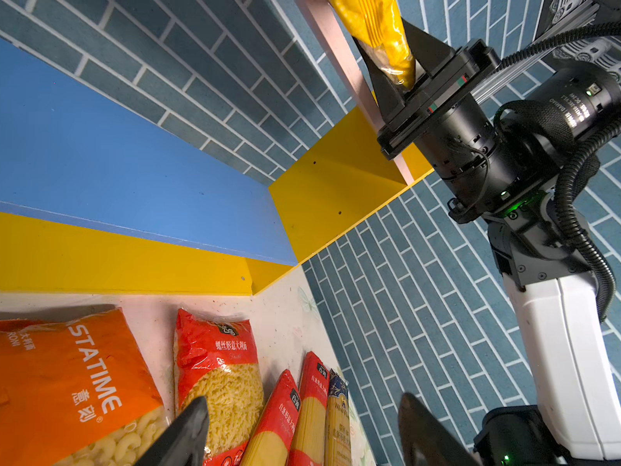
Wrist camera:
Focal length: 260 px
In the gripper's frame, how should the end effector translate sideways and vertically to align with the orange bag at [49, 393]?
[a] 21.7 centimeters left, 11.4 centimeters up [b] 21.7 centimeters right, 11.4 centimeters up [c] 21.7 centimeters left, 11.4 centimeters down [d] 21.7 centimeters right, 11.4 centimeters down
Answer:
c
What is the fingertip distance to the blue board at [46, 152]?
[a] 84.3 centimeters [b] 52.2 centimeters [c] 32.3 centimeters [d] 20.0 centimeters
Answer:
c
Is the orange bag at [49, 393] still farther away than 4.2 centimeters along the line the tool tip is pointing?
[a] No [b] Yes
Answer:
b
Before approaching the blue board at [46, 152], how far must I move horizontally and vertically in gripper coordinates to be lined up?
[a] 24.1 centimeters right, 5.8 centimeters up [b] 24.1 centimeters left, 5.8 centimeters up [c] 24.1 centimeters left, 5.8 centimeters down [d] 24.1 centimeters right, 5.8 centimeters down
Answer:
b
